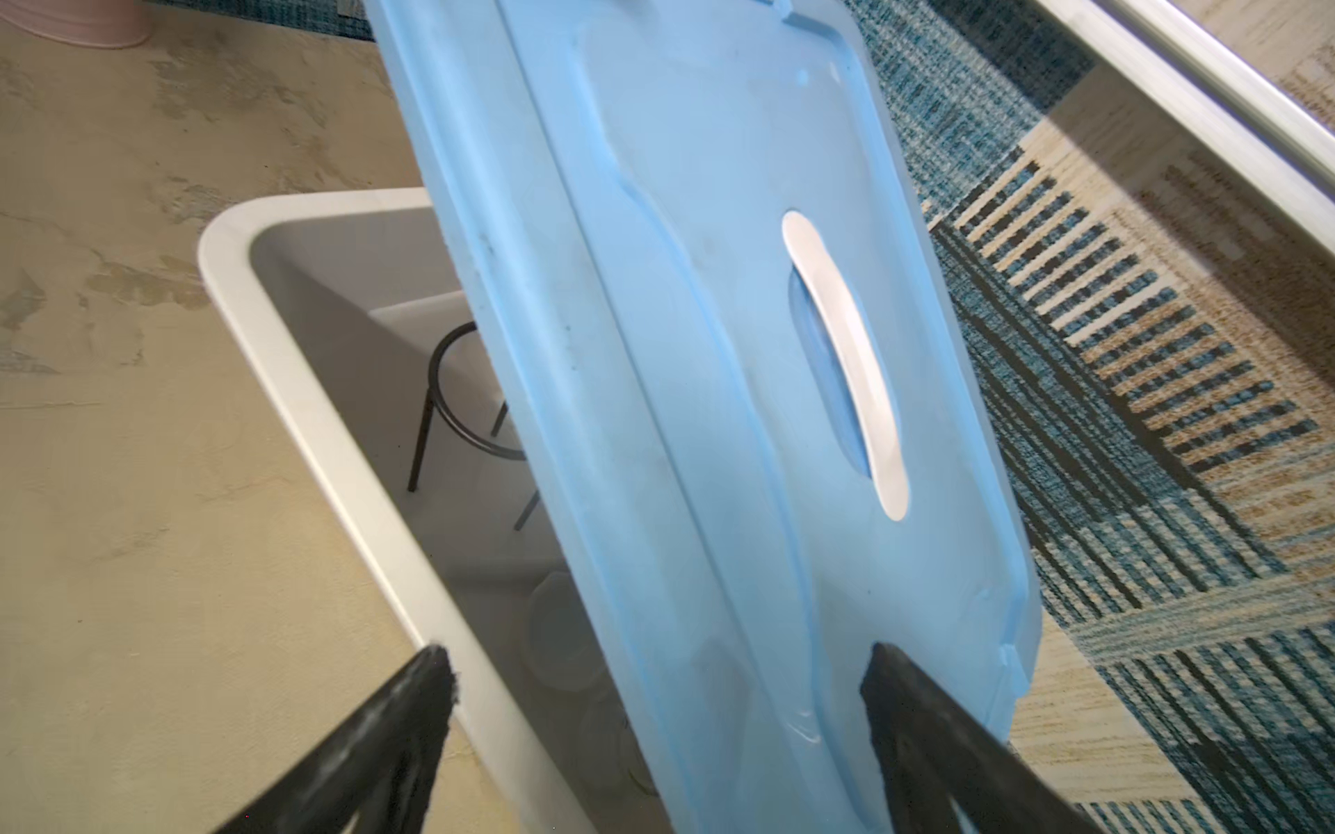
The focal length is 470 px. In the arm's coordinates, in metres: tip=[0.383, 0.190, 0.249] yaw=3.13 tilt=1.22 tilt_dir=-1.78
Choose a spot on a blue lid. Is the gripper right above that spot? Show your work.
Blue lid: at (660, 158)
Where the gripper would land: (636, 689)
Offset right in the picture: about -0.018 m, after correcting for the viewing angle (in raw pixels, the point is right of the landing spot)
Offset up in the picture: about 0.122 m
Picture right, in the arm's axes = (cos(yaw), sin(yaw)) = (cos(3.13), sin(3.13)) = (-1.000, 0.012)
Picture up, in the arm's axes = (-sin(yaw), cos(yaw)) = (-0.012, -1.000)
Move = offset right * picture right + offset up * picture up = -0.018 * (-1.000, 0.012) + 0.122 * (-0.012, -1.000) = (0.017, -0.122) m
New position = tip + move = (0.383, 0.190) + (0.017, -0.122) = (0.400, 0.068) m
Length of the move = sqrt(0.017^2 + (-0.122)^2) = 0.123 m
Lined up (within 0.02 m)? 0.123 >= 0.02, so no
